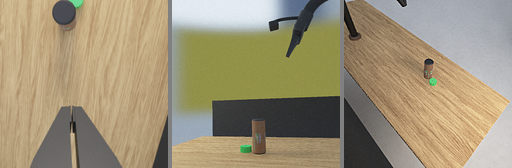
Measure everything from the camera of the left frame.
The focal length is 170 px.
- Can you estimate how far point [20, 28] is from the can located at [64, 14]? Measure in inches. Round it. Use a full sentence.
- Point [20, 28] lies at a distance from the can located at [64, 14] of about 8 in.
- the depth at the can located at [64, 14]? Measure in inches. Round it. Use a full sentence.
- The distance from the camera to the can located at [64, 14] is 14 in.
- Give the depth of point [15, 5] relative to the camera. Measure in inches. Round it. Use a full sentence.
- The estimated depth of point [15, 5] from the camera is 19 in.
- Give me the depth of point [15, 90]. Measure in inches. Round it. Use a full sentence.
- From where the picture was taken, point [15, 90] is about 21 in away.
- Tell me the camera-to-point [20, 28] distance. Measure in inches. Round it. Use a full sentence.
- The depth of point [20, 28] is 19 in.
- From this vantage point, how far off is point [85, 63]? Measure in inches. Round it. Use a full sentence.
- Point [85, 63] lies at roughly 21 in from the camera.
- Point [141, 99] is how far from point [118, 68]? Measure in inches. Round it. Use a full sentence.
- Measured point to point, point [118, 68] and point [141, 99] are 5 in apart.
